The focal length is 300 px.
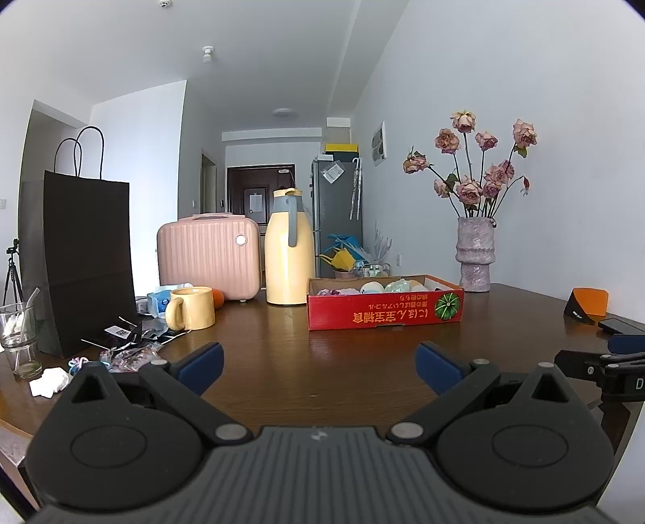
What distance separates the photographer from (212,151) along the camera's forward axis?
3975 millimetres

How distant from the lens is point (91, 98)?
2.324 m

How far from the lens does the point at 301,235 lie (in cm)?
77.9

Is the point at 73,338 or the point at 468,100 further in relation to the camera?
the point at 468,100

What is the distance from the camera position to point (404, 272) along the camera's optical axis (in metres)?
2.167

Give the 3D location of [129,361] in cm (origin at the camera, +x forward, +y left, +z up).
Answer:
(36.6, 28.2, -13.5)

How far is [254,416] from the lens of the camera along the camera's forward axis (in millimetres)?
286

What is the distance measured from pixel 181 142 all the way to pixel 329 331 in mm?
2961

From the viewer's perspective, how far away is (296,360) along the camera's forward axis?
436 millimetres

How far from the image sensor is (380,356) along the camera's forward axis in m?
0.442

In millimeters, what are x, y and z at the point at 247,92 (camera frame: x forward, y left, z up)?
(3082, 874, 2129)

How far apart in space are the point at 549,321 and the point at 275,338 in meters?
0.586

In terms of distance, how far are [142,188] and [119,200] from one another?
263.9cm

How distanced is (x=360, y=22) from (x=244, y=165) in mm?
3505

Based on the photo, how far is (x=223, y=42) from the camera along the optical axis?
2.004 m

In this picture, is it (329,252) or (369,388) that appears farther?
(329,252)

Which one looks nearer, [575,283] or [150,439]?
[150,439]

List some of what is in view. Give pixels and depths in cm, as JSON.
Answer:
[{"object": "black paper bag", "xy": [80, 261], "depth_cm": 42.5}, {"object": "shallow red cardboard box", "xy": [384, 312], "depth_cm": 57.1}, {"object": "yellow mug", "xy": [192, 308], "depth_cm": 56.8}]
